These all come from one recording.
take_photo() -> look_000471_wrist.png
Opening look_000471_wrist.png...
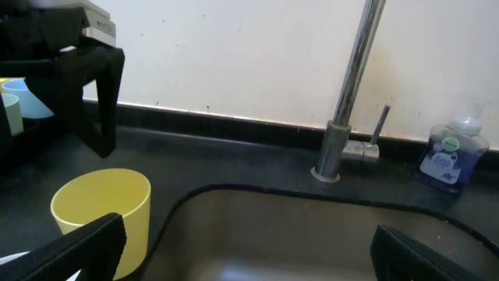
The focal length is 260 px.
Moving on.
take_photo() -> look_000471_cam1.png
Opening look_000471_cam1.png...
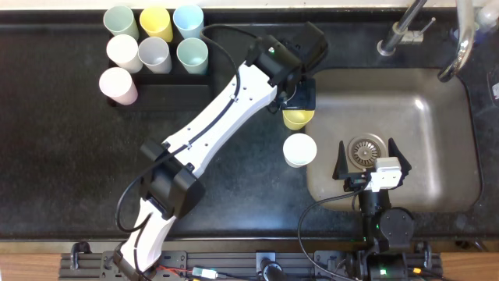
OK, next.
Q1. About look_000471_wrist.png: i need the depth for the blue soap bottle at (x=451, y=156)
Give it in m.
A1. 0.426 m

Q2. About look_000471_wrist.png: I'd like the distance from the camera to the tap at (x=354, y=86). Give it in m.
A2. 0.363 m

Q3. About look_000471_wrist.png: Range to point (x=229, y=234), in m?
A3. 0.393 m

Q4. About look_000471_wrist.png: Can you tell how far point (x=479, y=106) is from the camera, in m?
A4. 0.486 m

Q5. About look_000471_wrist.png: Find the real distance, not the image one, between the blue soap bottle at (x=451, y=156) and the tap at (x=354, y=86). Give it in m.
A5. 0.226 m

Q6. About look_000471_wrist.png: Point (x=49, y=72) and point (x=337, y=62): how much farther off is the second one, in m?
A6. 0.316 m

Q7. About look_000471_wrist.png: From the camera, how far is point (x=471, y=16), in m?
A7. 0.421 m

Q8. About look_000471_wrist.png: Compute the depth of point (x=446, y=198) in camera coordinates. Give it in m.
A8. 0.419 m

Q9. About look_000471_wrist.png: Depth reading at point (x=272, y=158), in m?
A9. 0.478 m

